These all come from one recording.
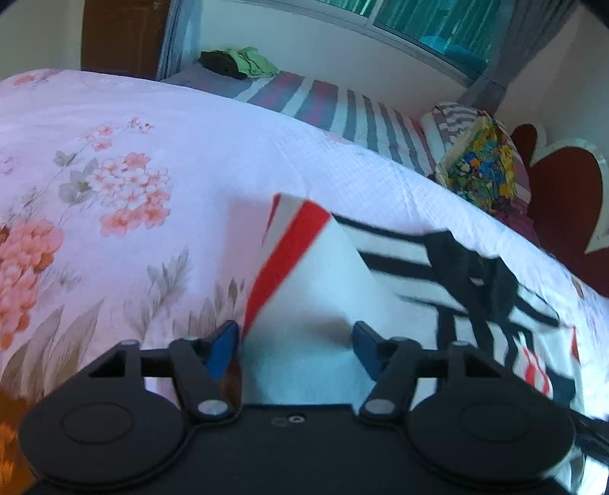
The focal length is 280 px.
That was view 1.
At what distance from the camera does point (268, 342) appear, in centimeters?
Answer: 14.5cm
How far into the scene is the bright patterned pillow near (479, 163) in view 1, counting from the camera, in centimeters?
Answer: 96.6cm
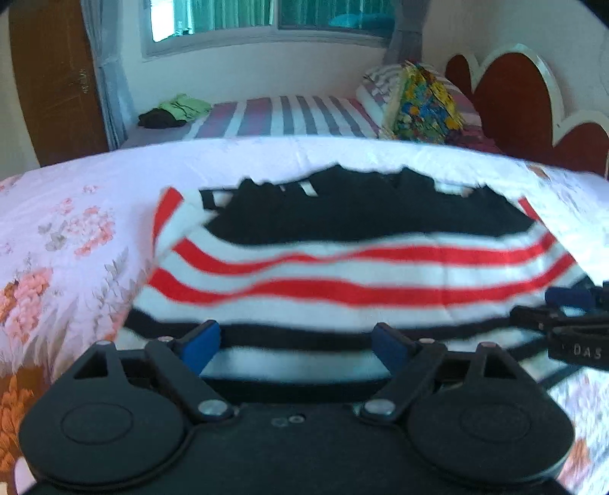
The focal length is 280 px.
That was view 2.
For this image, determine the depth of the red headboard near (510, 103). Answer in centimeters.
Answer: 92.3cm
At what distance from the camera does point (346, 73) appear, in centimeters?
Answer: 145.9cm
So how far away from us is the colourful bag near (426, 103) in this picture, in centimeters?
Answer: 100.0cm
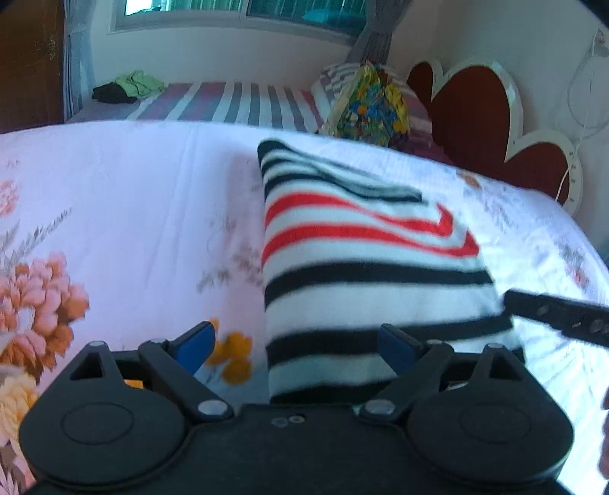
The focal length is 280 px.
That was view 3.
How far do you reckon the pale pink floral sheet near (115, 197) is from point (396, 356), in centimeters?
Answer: 29.0cm
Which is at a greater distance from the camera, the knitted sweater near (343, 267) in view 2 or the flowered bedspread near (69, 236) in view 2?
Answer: the flowered bedspread
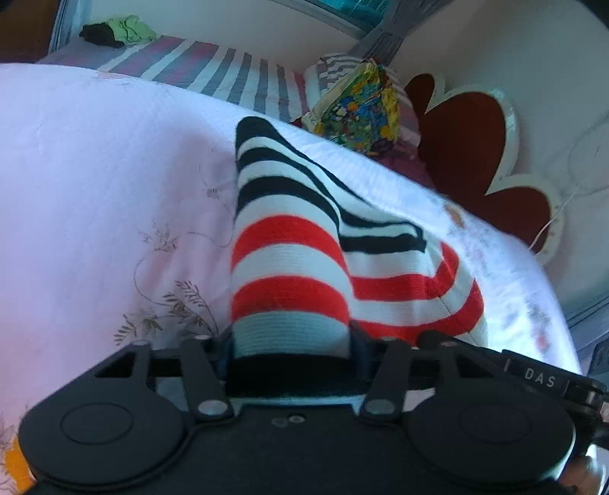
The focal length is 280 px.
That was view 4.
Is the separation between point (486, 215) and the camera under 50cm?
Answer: nope
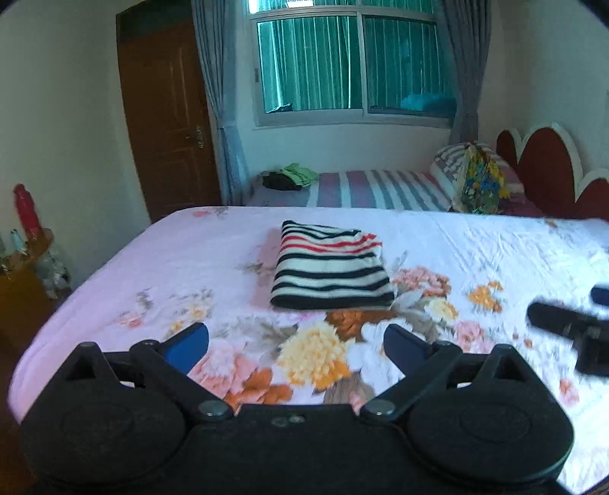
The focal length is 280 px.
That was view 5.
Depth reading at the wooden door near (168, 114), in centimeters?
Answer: 201.6cm
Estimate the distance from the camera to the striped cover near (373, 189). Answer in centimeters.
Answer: 173.4cm
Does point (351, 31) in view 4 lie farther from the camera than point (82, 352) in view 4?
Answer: yep
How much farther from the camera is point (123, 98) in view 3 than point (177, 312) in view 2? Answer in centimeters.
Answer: 86.2cm
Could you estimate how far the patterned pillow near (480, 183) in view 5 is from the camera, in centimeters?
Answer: 134.1cm
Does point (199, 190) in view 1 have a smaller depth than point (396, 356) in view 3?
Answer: nope
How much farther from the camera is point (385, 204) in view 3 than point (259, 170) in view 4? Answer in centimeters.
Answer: 7.7cm
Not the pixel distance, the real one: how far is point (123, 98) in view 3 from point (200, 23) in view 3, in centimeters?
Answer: 66.1cm
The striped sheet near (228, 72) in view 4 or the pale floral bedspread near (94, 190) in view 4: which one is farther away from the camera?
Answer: the striped sheet
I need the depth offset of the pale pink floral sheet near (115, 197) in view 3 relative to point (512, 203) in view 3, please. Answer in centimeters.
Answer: -21.5cm
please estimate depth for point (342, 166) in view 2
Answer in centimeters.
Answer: 33.1cm
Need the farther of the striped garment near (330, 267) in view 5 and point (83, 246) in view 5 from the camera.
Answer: point (83, 246) in view 5
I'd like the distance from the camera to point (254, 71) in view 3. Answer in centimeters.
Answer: 143.2cm
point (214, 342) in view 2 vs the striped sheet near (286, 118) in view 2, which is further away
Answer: the striped sheet near (286, 118) in view 2
